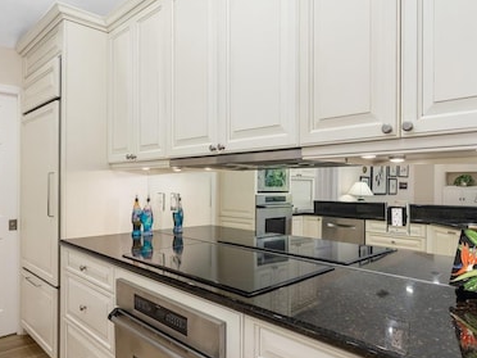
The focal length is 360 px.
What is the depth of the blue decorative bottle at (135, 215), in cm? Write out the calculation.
Edges: (136, 196), (135, 239)
Real size ≈ 28.2 cm
Size in the image = √((136 − 135)² + (239 − 196)²) = 43 px
Depth = focal length × real size ÷ size in the image = 360 × 28.2 ÷ 43 = 236.1 cm
